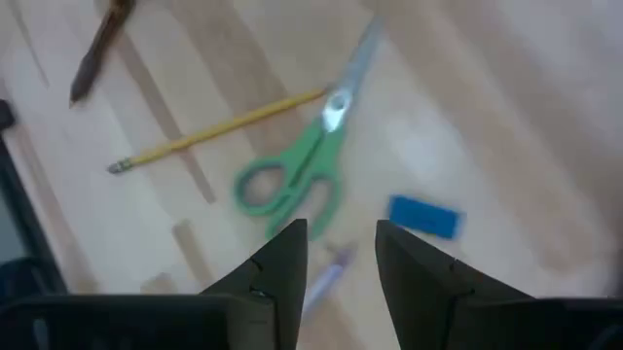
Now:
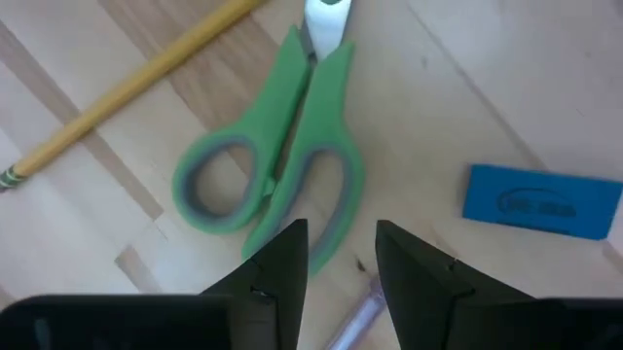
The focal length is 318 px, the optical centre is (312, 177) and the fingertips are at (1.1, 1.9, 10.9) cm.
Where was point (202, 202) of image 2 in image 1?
[245, 196]
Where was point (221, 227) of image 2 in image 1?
[254, 210]
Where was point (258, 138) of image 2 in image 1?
[287, 165]
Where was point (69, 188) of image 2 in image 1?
[159, 178]
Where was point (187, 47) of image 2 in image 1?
[258, 115]
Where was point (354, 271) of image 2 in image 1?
[326, 250]
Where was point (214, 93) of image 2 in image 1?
[267, 140]
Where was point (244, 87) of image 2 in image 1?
[284, 140]
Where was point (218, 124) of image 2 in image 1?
[265, 156]
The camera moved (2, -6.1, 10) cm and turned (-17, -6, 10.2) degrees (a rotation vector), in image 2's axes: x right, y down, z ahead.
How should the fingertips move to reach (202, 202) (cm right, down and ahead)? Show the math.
Same point in image 1: (245, 196)
Lens distortion: small
Without the rotation = (245, 196) rotated by (17, 6, -10.2) degrees = (274, 110)
Parallax in y = 110 − 202 = -92 px
Pixels from centre = 110 − 177 = -67 px
Depth = (focal length × move down − pixels from centre × move ahead) ÷ parallax = (318 × (-6.1) − (-67) × 10) ÷ (-92) = (-1939.8 − (-670)) ÷ (-92) = -1269.8 ÷ (-92) = 13.8 cm
Right of the camera = (x − centre x) × depth ÷ focal length = (202 − 312) × 13.8 ÷ 318 = -4.8 cm
Down from the camera = (y − centre y) × depth ÷ focal length = (202 − 177) × 13.8 ÷ 318 = 1.1 cm
Offset = (right, down, depth) − fingertips = (-4.8, 1.1, 13.8) − (1.1, 1.9, 10.9) = (-5.9, -0.8, 2.9) cm
Is that point where the fingertips would close? no
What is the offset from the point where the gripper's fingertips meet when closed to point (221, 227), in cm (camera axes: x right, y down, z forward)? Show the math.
Same point in image 1: (254, 210)
Lens distortion: small
Without the rotation = (254, 210) rotated by (17, 6, -10.2) degrees = (286, 122)
Parallax in y = 122 − 227 = -105 px
Pixels from centre = 122 − 177 = -55 px
Depth = (focal length × move down − pixels from centre × move ahead) ÷ parallax = (318 × (-6.1) − (-55) × 10) ÷ (-105) = (-1939.8 − (-550)) ÷ (-105) = -1389.8 ÷ (-105) = 13.2 cm
Right of the camera = (x − centre x) × depth ÷ focal length = (221 − 312) × 13.2 ÷ 318 = -3.8 cm
Down from the camera = (y − centre y) × depth ÷ focal length = (227 − 177) × 13.2 ÷ 318 = 2.1 cm
Offset = (right, down, depth) − fingertips = (-3.8, 2.1, 13.2) − (1.1, 1.9, 10.9) = (-4.9, 0.2, 2.3) cm
Is that point where the fingertips would close? no
